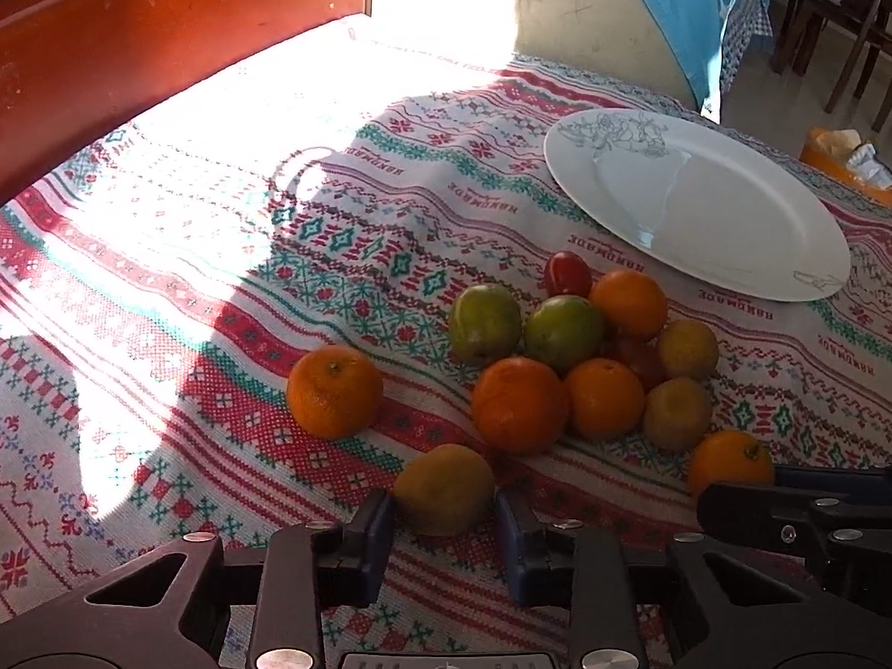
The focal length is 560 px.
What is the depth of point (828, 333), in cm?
24.2
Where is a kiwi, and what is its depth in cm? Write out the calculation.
Pixel: (443, 489)
Edges: (430, 450), (461, 533)
Size in pixels = √((461 − 430)² + (533 − 450)²) = 89 px
Physical size ≈ 2.6 cm
Depth = focal length × physical size ÷ size in pixels = 560 × 2.6 ÷ 89 = 16.4 cm
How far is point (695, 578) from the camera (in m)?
0.078
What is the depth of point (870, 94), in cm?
183.7
